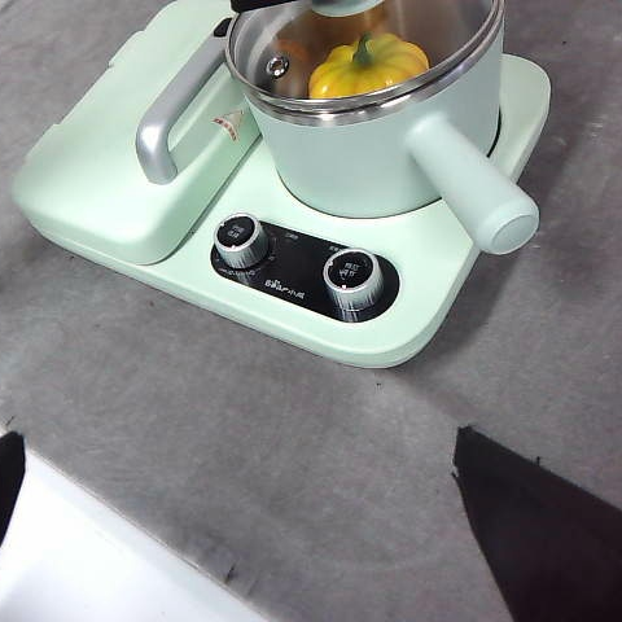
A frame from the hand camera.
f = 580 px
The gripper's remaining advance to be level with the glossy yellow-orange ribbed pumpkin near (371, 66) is 0.304 metres.
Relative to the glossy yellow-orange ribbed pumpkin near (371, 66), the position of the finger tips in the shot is lower.
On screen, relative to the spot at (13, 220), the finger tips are lower.
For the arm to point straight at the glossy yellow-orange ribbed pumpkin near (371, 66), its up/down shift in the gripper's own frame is 0.081 metres up.
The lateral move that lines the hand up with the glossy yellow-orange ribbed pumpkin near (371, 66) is 0.084 metres to the right.
